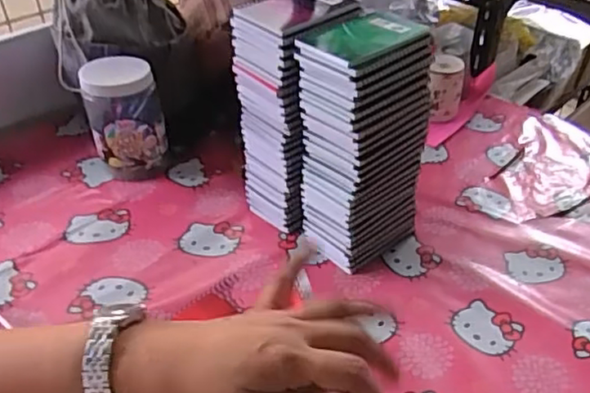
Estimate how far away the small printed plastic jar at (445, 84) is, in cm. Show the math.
Endpoints: (444, 53), (444, 123)
Physical size ~ 12.4 cm
Size in the image = 123 - 53 = 70 px
Focal length ~ 600 px
Depth = focal length * physical size / size in the image = 600 * 12.4 / 70 = 106.3 cm
